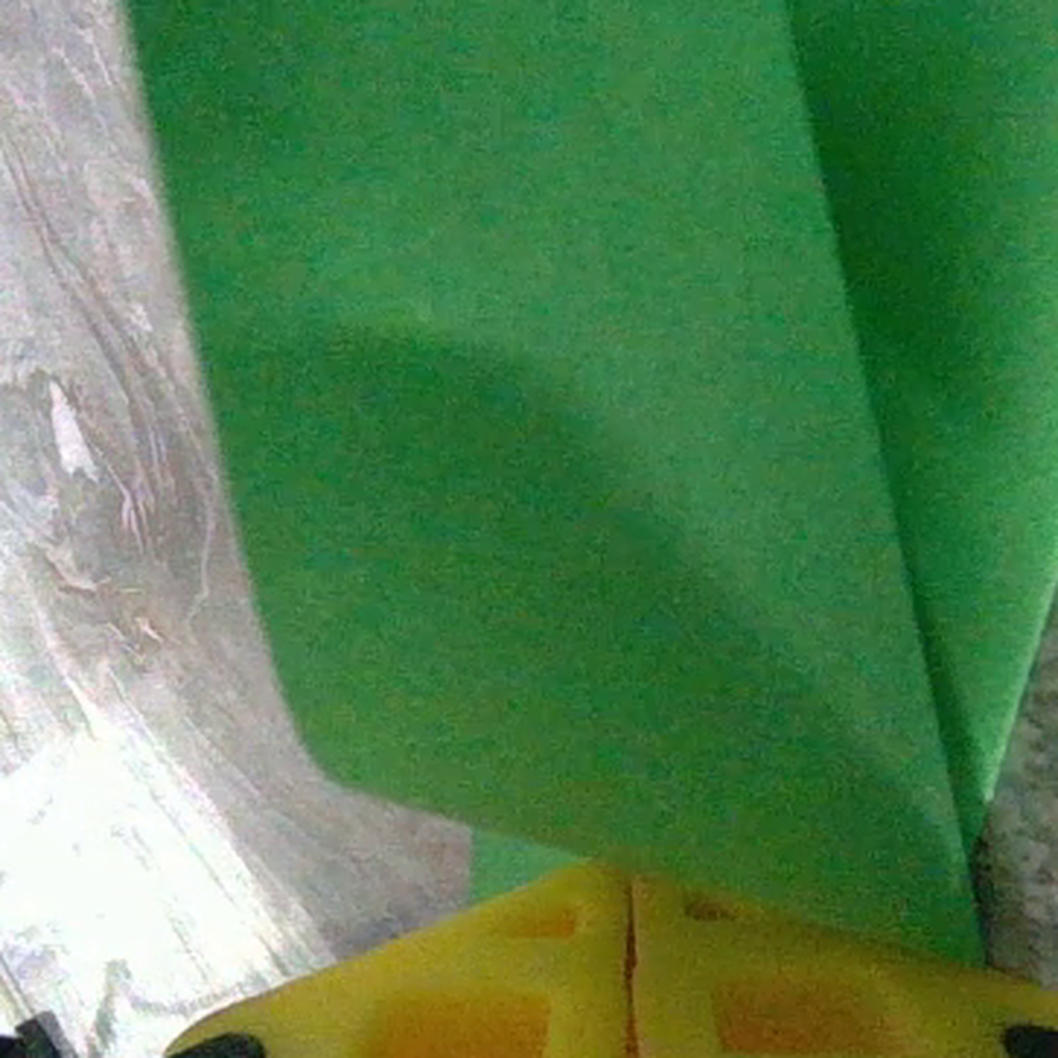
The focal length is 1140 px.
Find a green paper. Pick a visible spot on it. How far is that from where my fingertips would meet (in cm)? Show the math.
Where the fingertips would meet: pixel (637, 910), depth ≈ 9.3 cm
Green paper: pixel (499, 214), depth ≈ 5.5 cm
Ahead = object depth - fingertip depth = 5.5 - 9.3 = -3.8 cm
Right of the fingertips ≈ -0.7 cm
Down from the fingertips ≈ -4.8 cm
Total distance = sqrt(ahead^2 + right^2 + down^2) = sqrt((-3.8)^2 + (-0.7)^2 + (-4.8)^2) = 6.2 cm
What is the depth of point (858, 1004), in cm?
7.0
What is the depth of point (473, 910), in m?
0.08
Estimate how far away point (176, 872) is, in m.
0.23
